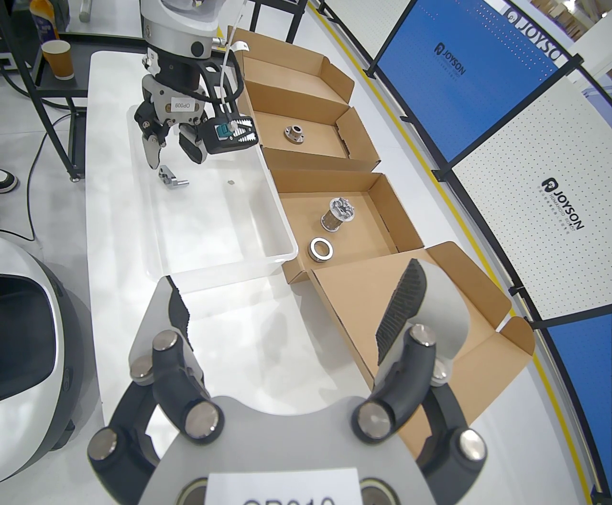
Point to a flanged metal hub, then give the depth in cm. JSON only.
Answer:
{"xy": [292, 133], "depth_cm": 59.2}

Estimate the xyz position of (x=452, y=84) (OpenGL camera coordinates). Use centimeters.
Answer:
(133.0, 143.5, -188.4)

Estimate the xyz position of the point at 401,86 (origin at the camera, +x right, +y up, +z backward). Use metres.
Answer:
(1.030, 1.659, -2.244)

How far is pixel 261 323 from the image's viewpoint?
35.8 cm

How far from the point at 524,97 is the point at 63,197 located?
286.6 cm

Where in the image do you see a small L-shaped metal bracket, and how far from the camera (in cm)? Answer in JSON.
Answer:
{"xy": [172, 177], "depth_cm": 39.9}

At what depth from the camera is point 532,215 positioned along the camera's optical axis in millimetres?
1636

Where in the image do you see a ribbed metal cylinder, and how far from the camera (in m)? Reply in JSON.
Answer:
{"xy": [337, 214], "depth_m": 0.477}

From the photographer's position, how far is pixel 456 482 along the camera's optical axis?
0.171ft

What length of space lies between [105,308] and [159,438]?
0.172 meters

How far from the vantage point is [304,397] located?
1.098ft

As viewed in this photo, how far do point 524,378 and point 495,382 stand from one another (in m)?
1.586

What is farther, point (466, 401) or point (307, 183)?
point (307, 183)

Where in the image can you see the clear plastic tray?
[282, 256]

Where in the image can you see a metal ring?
[321, 250]

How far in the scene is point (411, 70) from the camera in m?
2.119

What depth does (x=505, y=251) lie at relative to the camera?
5.992ft

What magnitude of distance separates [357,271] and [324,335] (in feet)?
0.402

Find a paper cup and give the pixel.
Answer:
[59,59]

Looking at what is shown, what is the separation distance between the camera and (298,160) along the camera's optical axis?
52.6cm

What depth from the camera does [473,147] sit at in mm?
1863

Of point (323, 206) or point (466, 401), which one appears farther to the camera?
point (323, 206)

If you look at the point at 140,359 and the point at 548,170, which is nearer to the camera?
the point at 140,359
